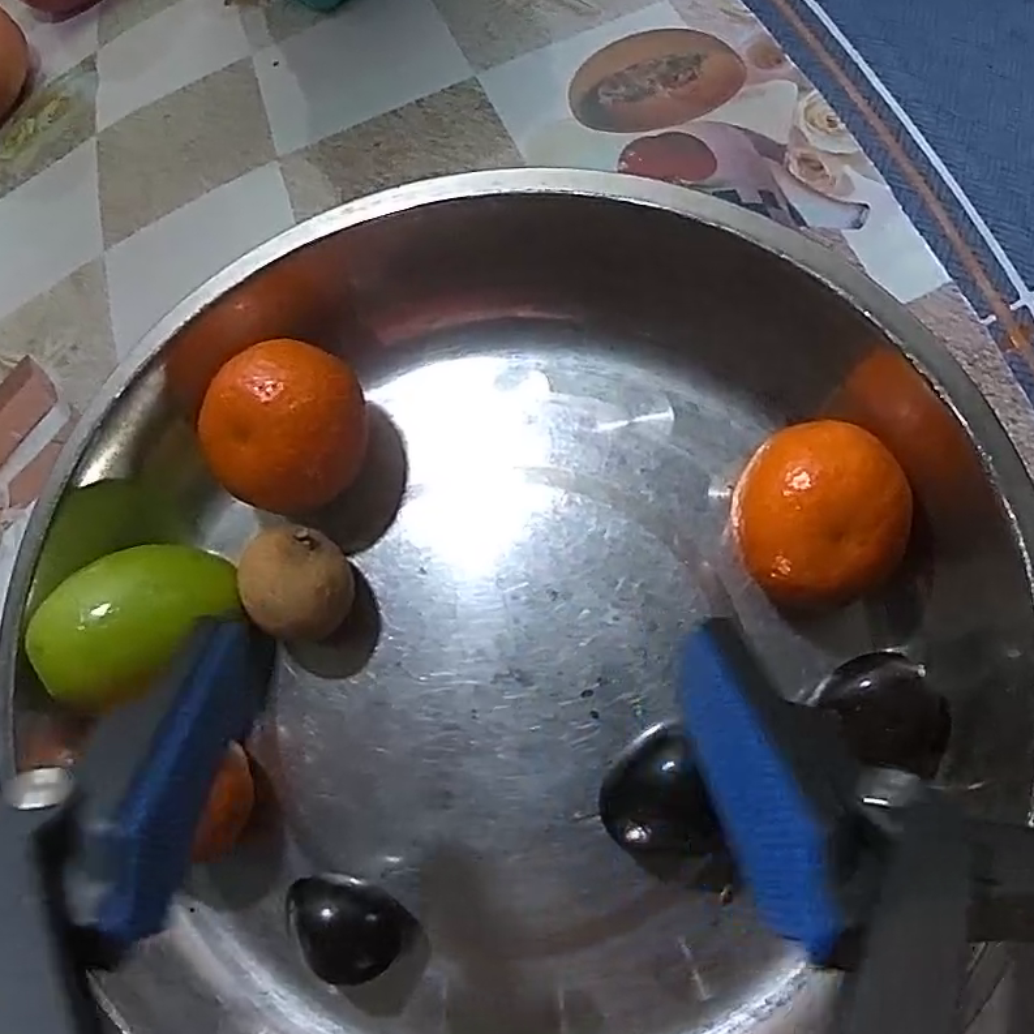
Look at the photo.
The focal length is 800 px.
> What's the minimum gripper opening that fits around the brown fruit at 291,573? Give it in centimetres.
About 2.7cm.
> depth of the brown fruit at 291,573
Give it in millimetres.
About 171mm.
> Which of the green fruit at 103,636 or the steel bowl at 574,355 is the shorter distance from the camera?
The green fruit.
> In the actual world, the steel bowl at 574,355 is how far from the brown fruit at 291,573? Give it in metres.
About 0.084m.
